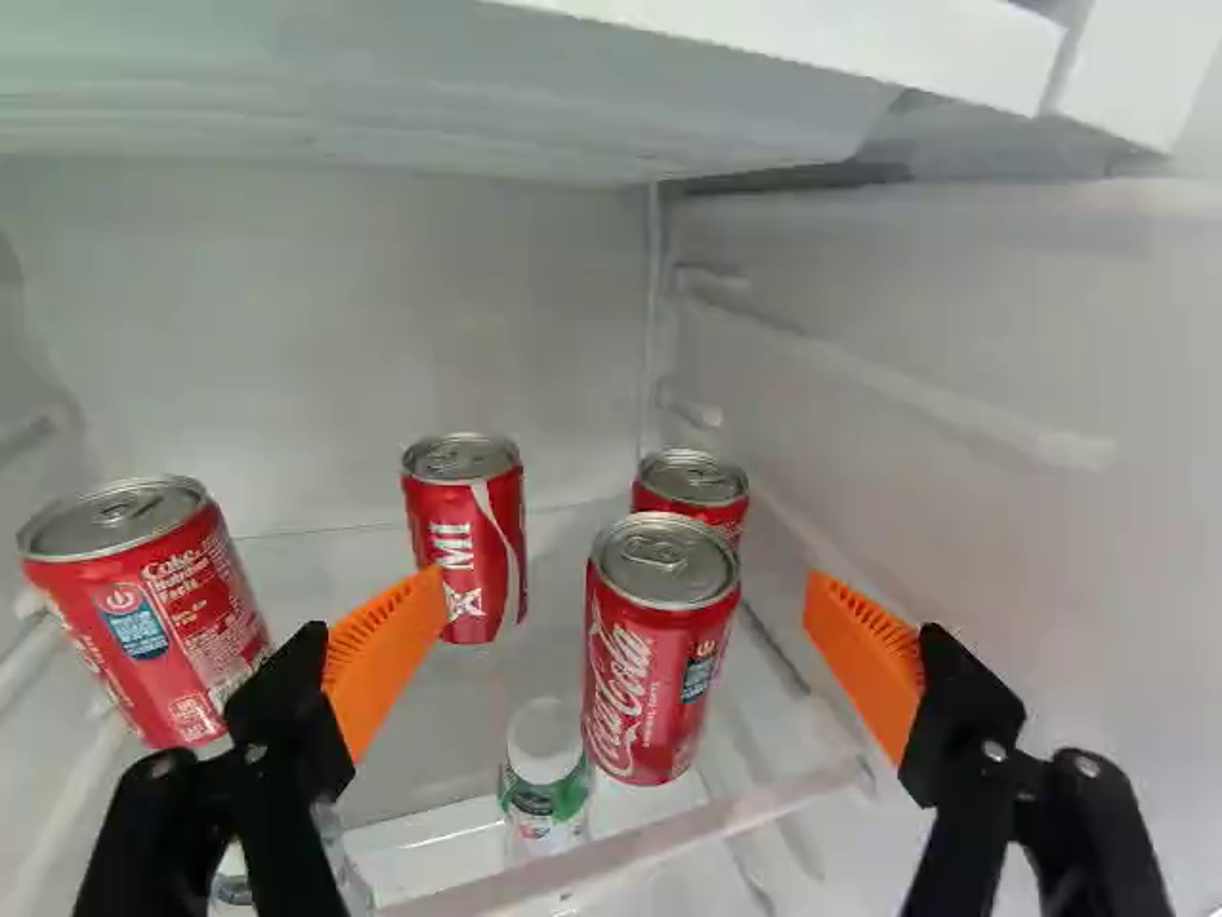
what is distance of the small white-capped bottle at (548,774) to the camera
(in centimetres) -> approx. 23.2 centimetres
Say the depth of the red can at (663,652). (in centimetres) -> approx. 15.1 centimetres
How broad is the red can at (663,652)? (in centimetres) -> approx. 5.0 centimetres
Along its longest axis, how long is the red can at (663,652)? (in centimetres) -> approx. 11.1 centimetres
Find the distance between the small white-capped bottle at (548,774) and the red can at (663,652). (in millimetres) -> approx. 134 millimetres
